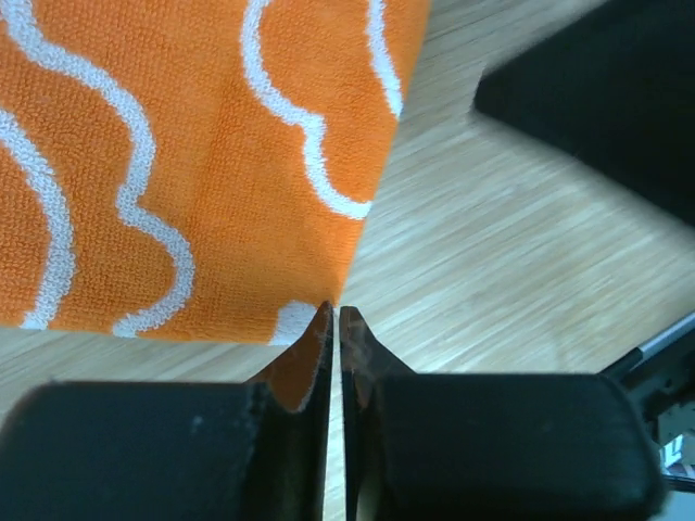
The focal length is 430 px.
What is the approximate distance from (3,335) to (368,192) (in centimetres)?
12.8

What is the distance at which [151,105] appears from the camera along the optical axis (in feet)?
0.389

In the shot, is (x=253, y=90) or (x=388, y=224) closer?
(x=253, y=90)

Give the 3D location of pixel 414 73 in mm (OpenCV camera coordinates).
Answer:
(24, -69, 154)

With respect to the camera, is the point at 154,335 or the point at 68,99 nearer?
the point at 68,99

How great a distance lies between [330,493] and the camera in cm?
20.3

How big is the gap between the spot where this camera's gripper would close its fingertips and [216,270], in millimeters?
44

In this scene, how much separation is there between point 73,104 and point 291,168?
0.203ft

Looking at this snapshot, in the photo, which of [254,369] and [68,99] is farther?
[254,369]

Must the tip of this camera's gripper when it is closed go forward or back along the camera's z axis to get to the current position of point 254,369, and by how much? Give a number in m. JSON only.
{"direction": "forward", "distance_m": 0.019}

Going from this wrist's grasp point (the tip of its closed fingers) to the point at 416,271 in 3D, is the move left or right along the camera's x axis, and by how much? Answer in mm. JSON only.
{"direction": "right", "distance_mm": 32}

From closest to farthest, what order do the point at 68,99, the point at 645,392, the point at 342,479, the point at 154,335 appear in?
1. the point at 68,99
2. the point at 154,335
3. the point at 342,479
4. the point at 645,392

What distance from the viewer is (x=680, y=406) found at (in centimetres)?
27.5

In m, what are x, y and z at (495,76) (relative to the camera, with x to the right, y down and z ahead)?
(0.038, -0.048, 0.108)

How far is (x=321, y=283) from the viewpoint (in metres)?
0.156

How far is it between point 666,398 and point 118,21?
0.340 m

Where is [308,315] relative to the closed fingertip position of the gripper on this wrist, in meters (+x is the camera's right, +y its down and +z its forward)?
(-0.011, 0.001, 0.008)

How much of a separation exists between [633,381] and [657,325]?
0.037 meters

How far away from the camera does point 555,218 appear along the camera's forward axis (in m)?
0.200

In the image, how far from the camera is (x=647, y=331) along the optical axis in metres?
0.254

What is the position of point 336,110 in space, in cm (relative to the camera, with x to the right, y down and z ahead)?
(-0.4, -4.9, 13.6)

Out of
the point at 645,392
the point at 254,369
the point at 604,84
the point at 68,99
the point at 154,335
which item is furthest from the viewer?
the point at 645,392

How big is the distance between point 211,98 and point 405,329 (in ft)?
0.394

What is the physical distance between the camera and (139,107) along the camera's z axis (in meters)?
0.118

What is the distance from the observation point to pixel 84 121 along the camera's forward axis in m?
0.115

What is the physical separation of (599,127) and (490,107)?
0.027 meters

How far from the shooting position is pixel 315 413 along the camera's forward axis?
0.070 metres
